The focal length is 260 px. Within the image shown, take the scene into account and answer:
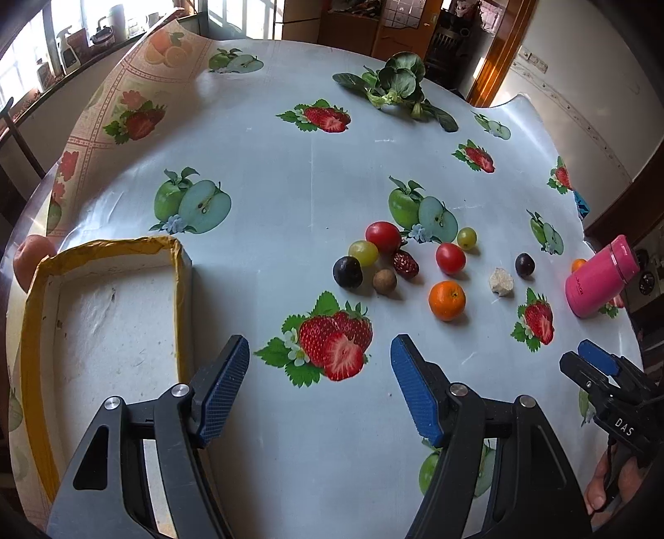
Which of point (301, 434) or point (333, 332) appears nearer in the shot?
point (301, 434)

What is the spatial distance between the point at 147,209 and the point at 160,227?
0.03 metres

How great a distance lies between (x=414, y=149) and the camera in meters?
0.30

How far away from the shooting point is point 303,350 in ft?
0.63

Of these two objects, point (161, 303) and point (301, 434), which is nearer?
point (301, 434)

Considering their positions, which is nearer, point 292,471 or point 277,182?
point 292,471

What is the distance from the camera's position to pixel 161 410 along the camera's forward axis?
6.1 cm

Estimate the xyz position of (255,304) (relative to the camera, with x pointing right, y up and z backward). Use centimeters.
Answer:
(-5.2, -2.7, -20.4)

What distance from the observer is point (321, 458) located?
0.15 meters

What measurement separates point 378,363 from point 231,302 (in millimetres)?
130

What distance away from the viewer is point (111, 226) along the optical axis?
21.2cm

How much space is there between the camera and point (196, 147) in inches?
9.67

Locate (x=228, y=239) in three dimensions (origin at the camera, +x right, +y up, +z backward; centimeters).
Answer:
(-8.4, 3.0, -22.5)

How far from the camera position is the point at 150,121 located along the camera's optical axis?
244 millimetres

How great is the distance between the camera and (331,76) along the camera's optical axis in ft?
1.03

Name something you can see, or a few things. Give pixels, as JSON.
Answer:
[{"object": "peach", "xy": [31, 259]}, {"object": "pink flask", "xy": [600, 276]}]

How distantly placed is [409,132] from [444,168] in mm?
72

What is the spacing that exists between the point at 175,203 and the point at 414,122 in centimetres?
34.9
